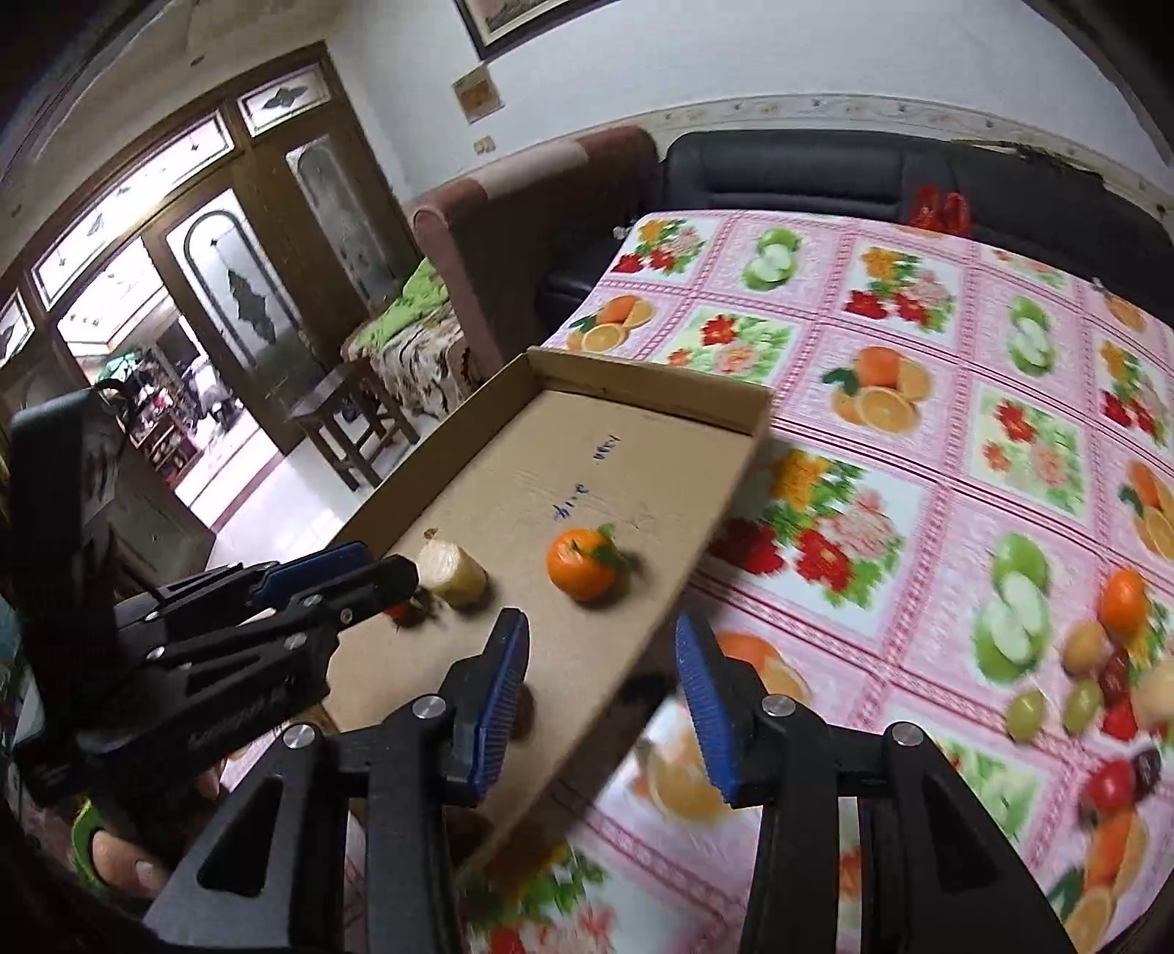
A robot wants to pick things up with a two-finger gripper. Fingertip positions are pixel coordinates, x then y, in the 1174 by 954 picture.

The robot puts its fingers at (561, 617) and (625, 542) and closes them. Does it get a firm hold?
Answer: Yes

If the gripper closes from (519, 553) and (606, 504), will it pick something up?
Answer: No

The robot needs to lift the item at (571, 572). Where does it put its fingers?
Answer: [[542, 603], [638, 547]]

